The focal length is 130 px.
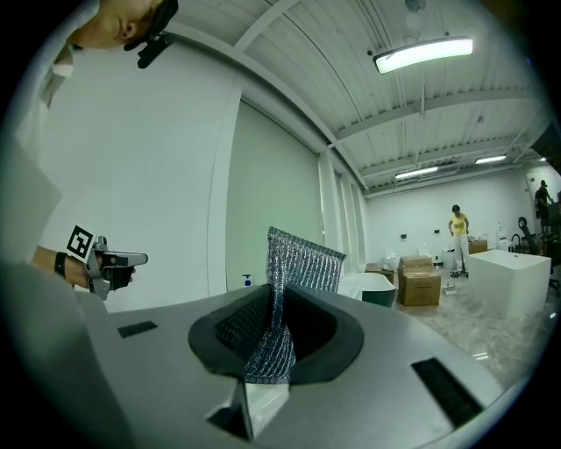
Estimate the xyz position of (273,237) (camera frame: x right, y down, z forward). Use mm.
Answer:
(-6, 13, 116)

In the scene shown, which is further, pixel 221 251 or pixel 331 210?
pixel 331 210

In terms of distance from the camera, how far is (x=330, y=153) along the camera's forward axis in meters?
2.099

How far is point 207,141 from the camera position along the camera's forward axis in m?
0.634

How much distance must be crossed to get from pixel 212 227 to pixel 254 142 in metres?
0.939

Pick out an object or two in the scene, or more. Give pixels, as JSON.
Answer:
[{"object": "silvery mesh scrubber", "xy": [302, 262]}]

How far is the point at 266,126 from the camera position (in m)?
1.283

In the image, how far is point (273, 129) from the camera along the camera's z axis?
1.355 m

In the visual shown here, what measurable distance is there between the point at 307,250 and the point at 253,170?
1.123m

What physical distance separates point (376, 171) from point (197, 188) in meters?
3.574

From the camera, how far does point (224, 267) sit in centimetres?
64.0

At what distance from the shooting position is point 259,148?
1.176 meters

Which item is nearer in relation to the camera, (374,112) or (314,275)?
(314,275)

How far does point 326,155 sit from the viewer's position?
199.5 centimetres

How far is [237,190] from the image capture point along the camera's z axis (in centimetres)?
95.1

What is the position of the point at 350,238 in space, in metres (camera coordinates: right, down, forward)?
(1.407, 0.322, 2.490)

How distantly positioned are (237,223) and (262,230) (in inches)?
9.40

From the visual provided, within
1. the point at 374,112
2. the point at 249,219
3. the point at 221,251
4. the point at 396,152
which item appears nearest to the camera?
the point at 221,251
